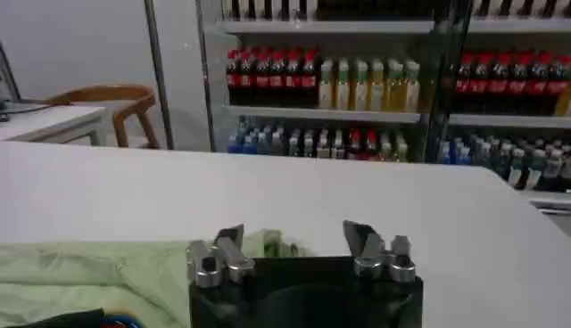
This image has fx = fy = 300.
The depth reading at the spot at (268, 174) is 575 millimetres.
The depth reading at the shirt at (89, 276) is 336 millimetres.
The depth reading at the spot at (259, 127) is 1572 millimetres.
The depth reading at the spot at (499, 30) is 1098 millimetres.
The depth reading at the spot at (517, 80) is 1168 millimetres.
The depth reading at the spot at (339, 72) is 1269 millimetres.
